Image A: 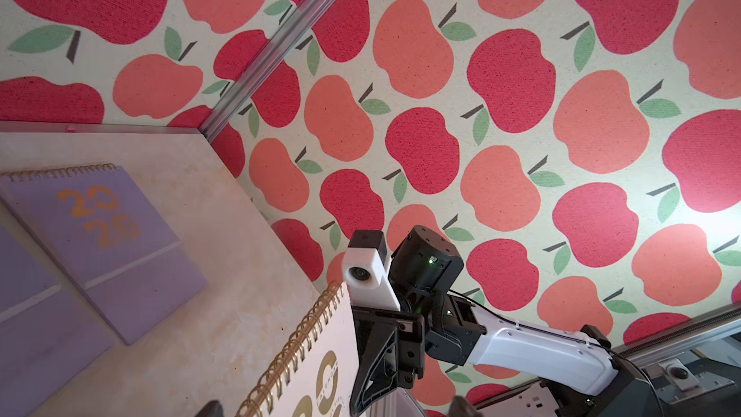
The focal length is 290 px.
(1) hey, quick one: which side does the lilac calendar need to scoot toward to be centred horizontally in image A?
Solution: Right.
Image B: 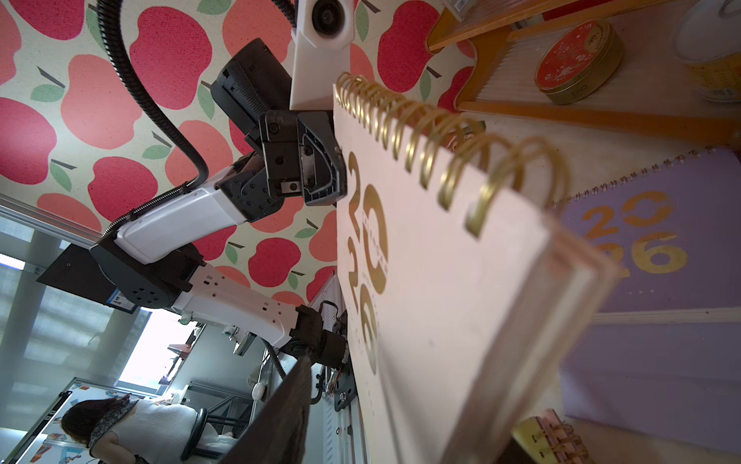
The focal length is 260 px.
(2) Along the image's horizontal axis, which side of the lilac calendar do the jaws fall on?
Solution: Left.
